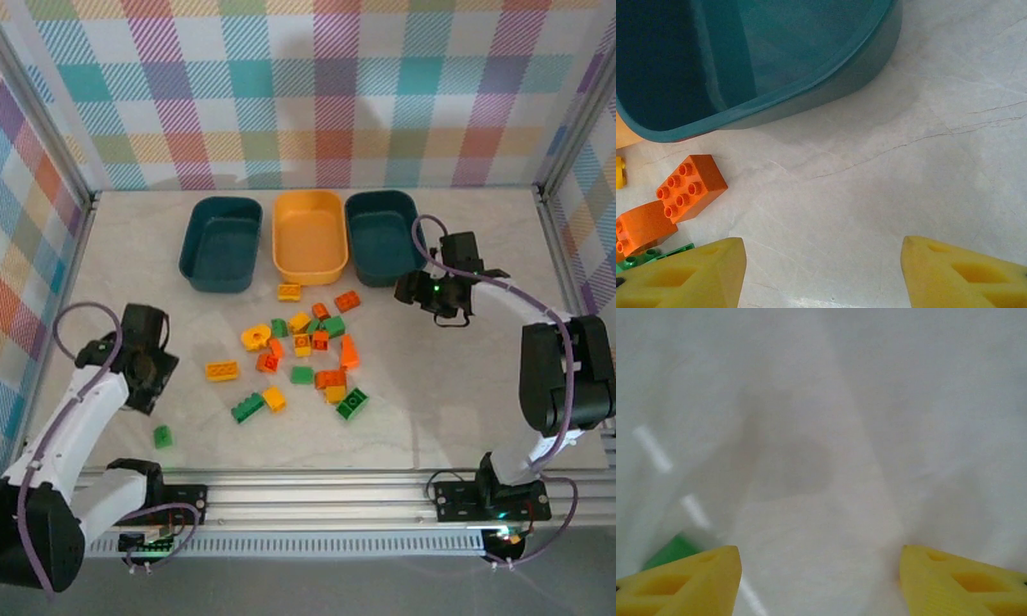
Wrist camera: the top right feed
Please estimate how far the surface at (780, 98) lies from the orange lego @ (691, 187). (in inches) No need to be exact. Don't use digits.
five inches
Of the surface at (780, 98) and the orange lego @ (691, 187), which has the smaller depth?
the surface at (780, 98)
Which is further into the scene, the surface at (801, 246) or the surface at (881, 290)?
the surface at (801, 246)
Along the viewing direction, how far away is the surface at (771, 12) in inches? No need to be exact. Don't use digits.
seven inches
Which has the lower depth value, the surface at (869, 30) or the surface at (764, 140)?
the surface at (869, 30)
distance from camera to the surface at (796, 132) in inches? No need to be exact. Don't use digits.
six inches
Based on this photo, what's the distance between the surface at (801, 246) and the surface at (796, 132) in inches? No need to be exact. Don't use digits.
three inches
